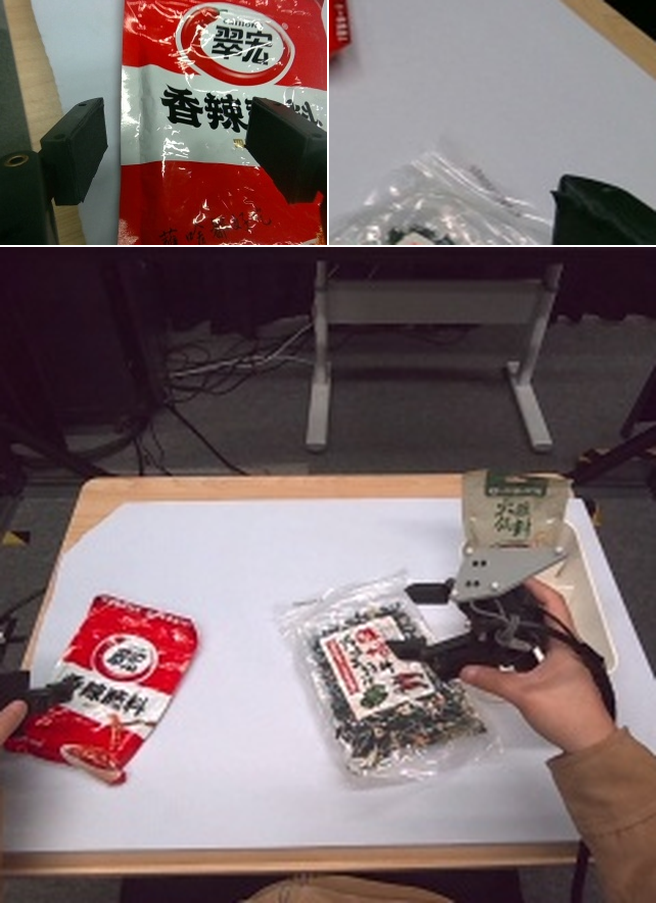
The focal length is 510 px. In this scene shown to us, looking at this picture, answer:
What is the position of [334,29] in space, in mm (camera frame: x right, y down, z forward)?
(-121, -73, 389)

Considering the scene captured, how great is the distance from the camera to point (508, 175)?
0.348m

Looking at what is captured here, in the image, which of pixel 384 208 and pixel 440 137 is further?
pixel 440 137

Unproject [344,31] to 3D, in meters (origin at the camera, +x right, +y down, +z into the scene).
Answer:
(-0.113, -0.070, 0.387)

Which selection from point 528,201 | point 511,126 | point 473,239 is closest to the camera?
point 473,239

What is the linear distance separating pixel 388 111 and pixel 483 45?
0.402 ft

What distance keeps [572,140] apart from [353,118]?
0.157m

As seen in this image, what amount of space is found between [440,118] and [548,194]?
91mm

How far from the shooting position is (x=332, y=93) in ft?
1.179

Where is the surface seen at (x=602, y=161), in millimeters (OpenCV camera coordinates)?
(73, 28, 383)

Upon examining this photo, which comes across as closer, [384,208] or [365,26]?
[384,208]

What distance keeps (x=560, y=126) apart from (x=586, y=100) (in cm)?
4.2

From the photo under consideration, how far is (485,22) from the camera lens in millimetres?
478

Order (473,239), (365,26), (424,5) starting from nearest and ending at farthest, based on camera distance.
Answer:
(473,239), (365,26), (424,5)

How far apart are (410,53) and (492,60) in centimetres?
6.8

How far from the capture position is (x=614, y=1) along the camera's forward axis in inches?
68.31

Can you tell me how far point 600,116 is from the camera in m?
0.419

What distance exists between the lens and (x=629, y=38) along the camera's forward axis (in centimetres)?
55.4

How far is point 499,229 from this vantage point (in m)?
0.299

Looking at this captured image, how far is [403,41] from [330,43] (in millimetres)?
70

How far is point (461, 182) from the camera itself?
32.5 cm

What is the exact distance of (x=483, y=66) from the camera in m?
0.429

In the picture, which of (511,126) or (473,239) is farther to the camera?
(511,126)
